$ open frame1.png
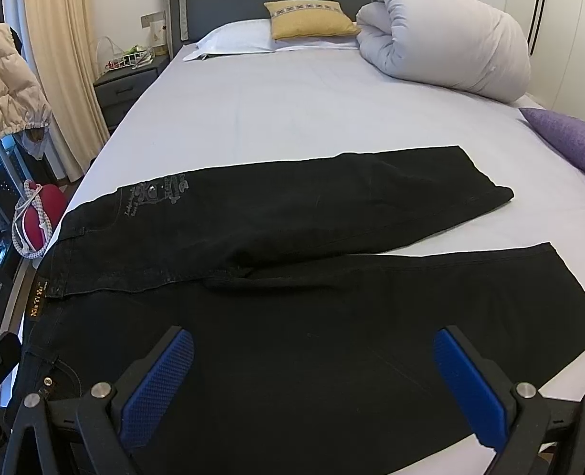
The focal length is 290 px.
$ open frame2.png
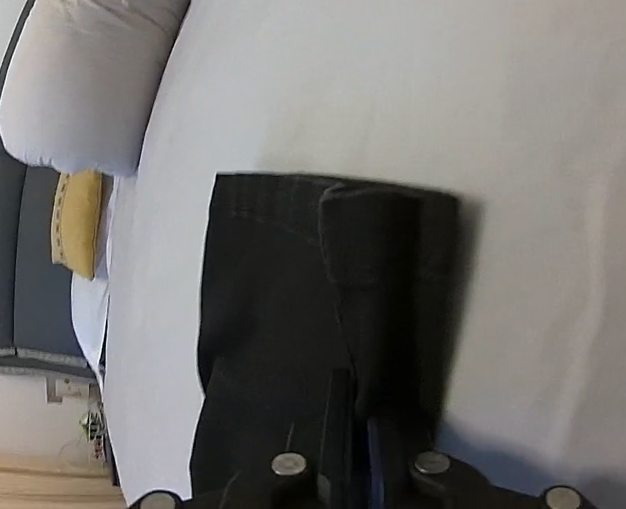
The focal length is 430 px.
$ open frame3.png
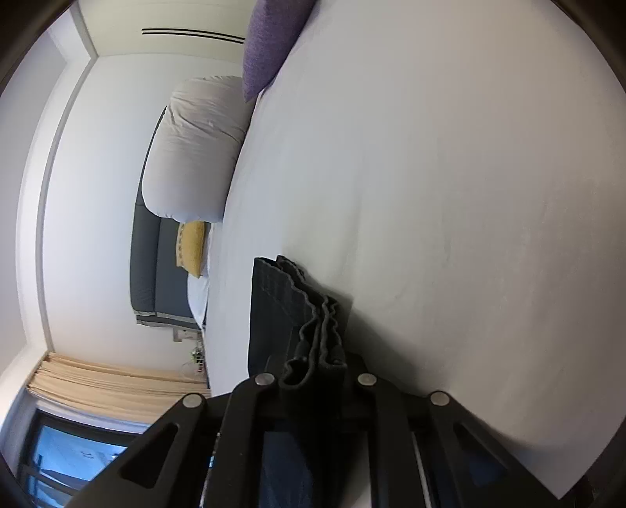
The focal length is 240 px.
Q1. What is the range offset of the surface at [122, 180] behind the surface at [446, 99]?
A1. 1.377 m

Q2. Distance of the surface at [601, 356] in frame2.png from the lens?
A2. 0.090 m

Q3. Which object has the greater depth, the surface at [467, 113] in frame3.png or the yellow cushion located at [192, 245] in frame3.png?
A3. The yellow cushion located at [192, 245] in frame3.png

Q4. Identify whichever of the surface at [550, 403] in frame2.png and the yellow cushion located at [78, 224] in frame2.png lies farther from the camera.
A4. The yellow cushion located at [78, 224] in frame2.png

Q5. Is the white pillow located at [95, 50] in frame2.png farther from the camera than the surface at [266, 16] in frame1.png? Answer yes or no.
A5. No

